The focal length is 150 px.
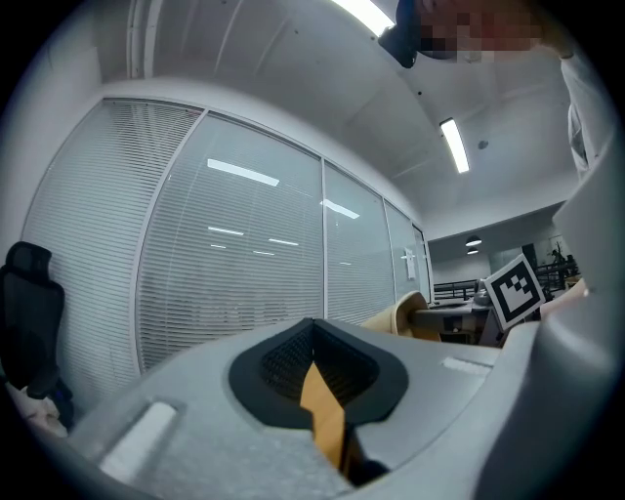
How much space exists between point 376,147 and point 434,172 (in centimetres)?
172.8

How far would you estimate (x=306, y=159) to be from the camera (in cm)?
120.1

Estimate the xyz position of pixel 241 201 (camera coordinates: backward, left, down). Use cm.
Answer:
(-80.8, 41.9, -27.6)

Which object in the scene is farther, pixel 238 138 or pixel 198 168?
pixel 238 138

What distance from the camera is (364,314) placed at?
1.21 meters

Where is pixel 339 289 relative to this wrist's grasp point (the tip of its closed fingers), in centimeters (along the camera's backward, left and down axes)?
(-98.7, -20.0, 26.7)

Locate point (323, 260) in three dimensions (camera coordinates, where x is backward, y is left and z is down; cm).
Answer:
(-106.7, -8.4, 9.1)

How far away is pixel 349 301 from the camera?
3.711 ft

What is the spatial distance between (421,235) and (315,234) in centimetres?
319.5

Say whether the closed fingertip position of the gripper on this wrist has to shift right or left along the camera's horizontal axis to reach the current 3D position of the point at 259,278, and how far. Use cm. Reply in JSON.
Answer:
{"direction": "left", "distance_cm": 30.2}

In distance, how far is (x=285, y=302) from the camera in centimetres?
84.1

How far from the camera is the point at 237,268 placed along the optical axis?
73.0cm

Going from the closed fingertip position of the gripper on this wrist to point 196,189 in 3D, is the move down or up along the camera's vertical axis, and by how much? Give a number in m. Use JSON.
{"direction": "up", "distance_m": 0.374}

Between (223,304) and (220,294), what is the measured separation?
2.04 inches

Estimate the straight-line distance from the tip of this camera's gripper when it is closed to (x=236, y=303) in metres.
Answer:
0.74

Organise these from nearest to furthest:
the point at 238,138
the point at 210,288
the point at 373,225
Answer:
the point at 210,288 → the point at 238,138 → the point at 373,225

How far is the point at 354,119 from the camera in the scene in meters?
1.87

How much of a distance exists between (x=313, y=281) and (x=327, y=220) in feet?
1.66

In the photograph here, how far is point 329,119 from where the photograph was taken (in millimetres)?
1665

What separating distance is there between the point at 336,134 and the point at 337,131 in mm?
101

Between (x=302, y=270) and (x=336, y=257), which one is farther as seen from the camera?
(x=336, y=257)

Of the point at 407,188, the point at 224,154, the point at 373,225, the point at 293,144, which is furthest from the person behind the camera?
the point at 407,188

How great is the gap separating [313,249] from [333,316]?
514 millimetres

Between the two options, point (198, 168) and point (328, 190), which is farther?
point (328, 190)

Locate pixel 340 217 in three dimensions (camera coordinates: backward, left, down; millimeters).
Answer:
(-1279, -249, -272)

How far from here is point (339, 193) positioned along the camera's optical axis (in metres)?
1.35

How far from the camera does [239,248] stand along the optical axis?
2.477 ft
